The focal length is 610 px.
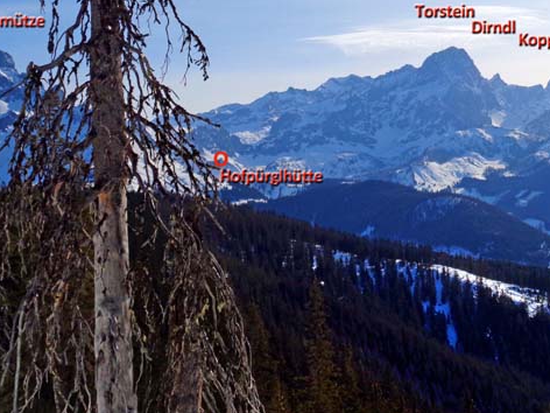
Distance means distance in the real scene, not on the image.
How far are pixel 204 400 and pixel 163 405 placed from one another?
0.49 metres

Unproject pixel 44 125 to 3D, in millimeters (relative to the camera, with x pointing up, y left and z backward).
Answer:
(777, 2181, -5945)

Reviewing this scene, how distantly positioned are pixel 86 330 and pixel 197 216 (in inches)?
67.4

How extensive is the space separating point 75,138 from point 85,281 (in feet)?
4.87

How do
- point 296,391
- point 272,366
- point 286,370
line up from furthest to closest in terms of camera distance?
point 286,370 → point 296,391 → point 272,366

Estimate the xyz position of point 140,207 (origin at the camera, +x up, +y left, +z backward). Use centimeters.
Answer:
(0, 143, -664)

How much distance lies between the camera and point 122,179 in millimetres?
6263

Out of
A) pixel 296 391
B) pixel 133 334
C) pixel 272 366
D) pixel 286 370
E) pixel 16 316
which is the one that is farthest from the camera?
pixel 286 370

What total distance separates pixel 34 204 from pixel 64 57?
146cm

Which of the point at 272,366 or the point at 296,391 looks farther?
the point at 296,391

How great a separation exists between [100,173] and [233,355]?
101 inches

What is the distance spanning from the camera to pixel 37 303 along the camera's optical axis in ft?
19.7

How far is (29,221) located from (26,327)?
102 centimetres

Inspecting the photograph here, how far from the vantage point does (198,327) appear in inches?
263

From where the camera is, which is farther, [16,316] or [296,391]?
[296,391]

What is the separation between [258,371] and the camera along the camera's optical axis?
4954 centimetres

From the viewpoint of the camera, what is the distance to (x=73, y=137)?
6.04m

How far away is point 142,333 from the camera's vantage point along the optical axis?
7.05 meters

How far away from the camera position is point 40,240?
617cm

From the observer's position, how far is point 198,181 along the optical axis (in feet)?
21.5

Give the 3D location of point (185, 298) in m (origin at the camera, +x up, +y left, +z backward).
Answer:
(-0.96, 0.93, -6.60)

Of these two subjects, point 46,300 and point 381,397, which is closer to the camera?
point 46,300

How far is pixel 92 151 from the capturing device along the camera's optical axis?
21.3 ft
